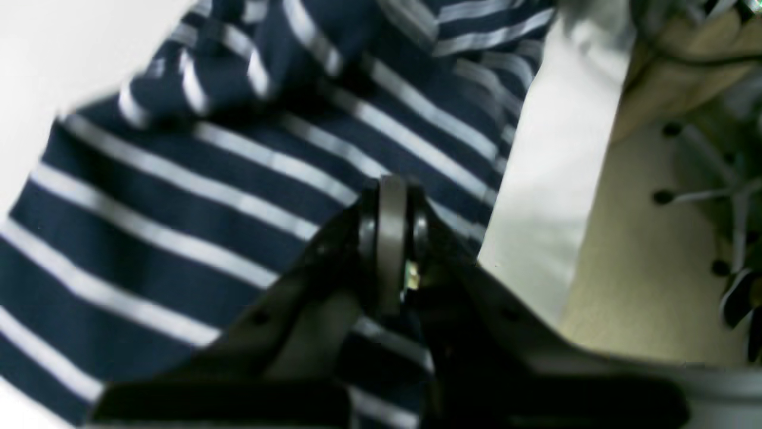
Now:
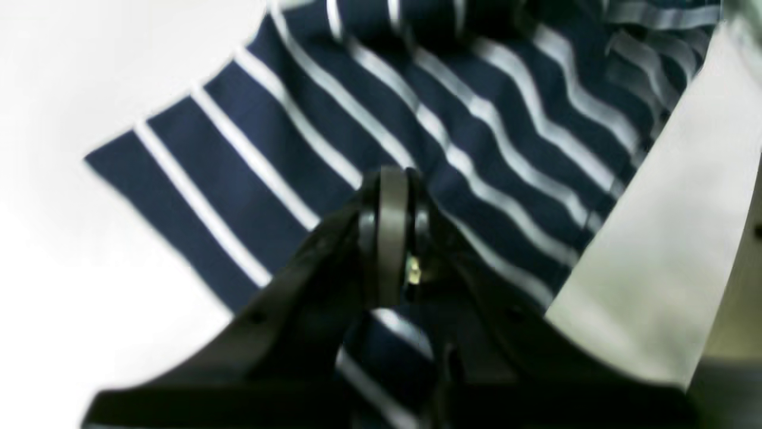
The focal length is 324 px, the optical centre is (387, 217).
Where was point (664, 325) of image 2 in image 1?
hidden
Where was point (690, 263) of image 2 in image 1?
[545, 261]
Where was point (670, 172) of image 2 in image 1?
[518, 172]
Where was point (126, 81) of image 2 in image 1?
out of view
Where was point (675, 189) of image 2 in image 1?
[525, 189]
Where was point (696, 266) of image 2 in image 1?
[552, 262]
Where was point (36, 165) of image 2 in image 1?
out of view
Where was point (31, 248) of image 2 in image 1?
out of view
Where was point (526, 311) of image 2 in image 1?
on the gripper
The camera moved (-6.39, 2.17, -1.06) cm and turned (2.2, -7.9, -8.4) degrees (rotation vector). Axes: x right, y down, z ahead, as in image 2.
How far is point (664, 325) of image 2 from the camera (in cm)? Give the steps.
Match in image 1: hidden, so can't triangulate
Estimated depth ≈ 18.0 cm
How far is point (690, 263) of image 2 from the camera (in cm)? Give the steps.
Match in image 1: (545, 261)
Lens distortion: small
With the camera's turn undone = (545, 261) rotated by (-2.2, 7.9, 8.4) degrees = (596, 306)
Disparity in x = 596 - 690 = -94 px
Pixels from centre = 596 - 387 = 209 px
Depth = (focal length * move right - pixels from centre * move ahead) / disparity = (324 * (-6.39) - 209 * (-1.06)) / (-94) = (-2070.36 - (-221.54)) / (-94) = -1848.82 / (-94) = 19.7 cm
